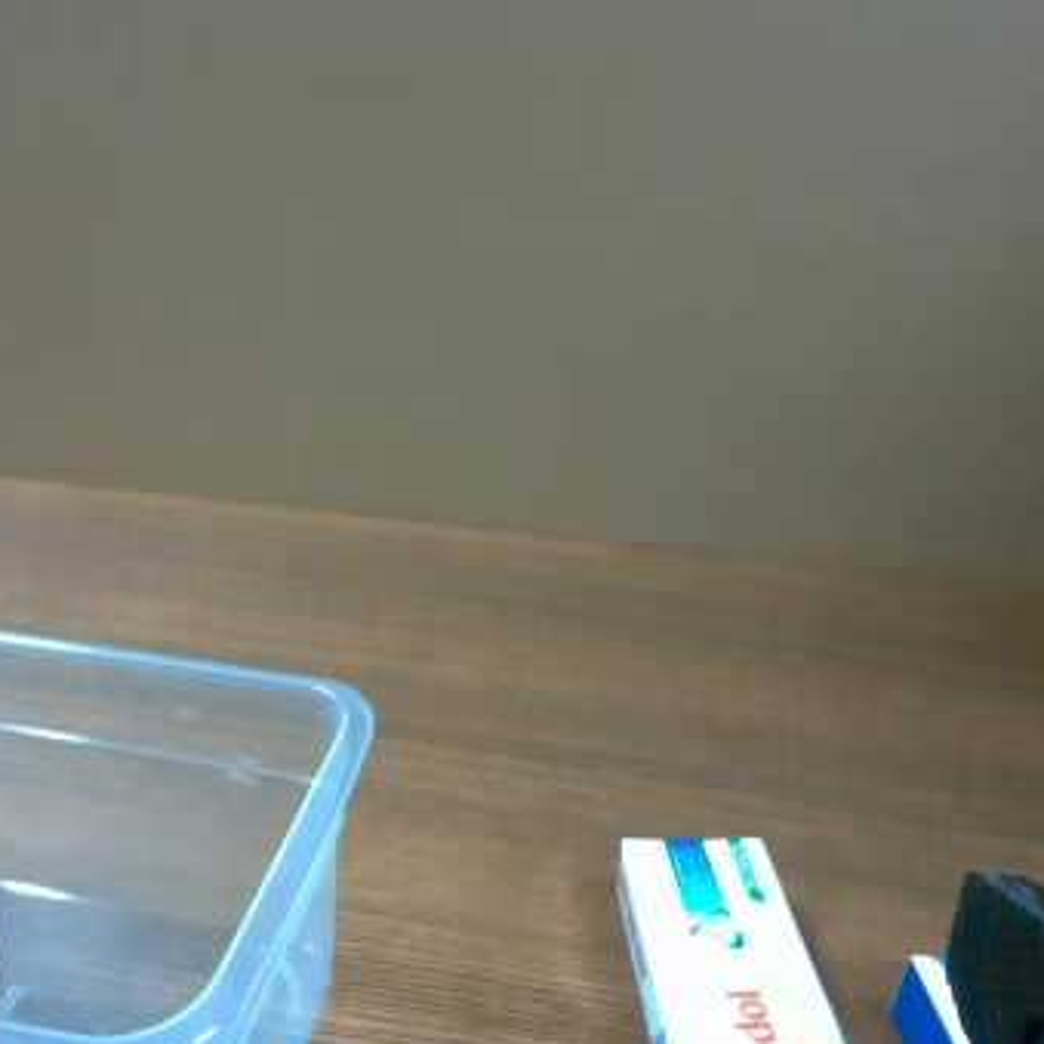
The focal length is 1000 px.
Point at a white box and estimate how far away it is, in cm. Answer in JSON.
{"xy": [743, 1030], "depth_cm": 28.5}
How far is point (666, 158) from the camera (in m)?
0.534
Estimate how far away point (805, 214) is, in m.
0.537
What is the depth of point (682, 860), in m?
0.347
